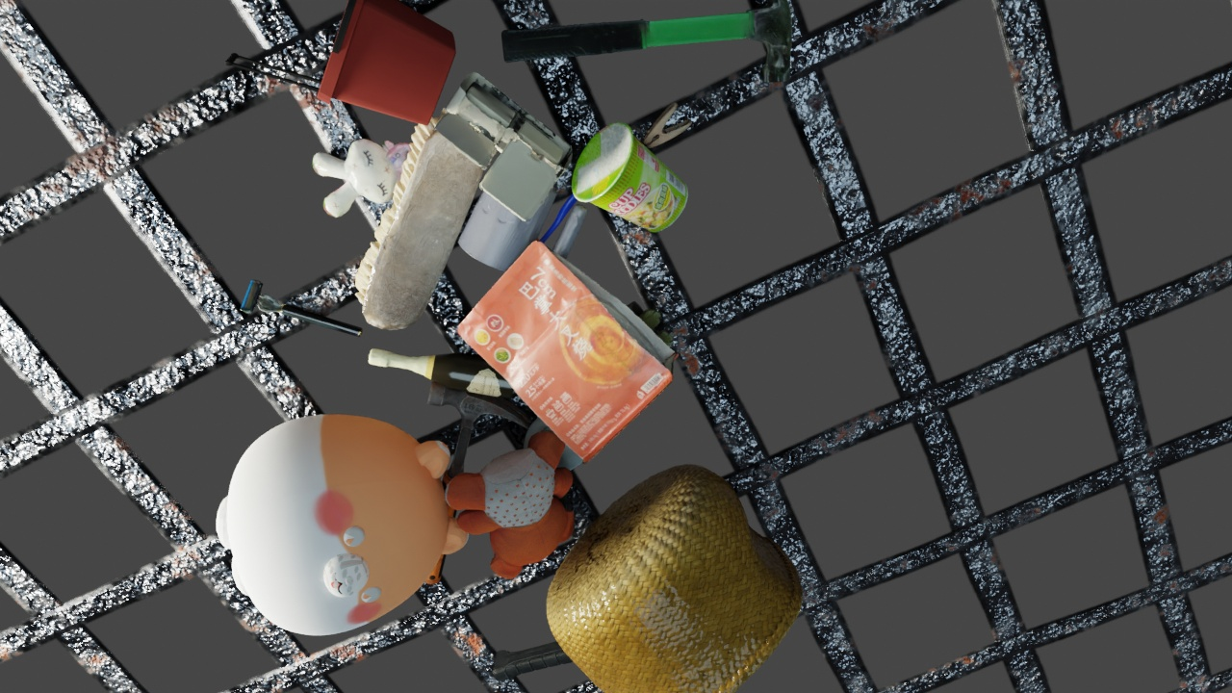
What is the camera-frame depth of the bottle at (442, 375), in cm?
112.1
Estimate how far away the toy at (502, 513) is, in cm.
110.8
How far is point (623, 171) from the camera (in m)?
0.957
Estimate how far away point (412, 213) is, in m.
0.997
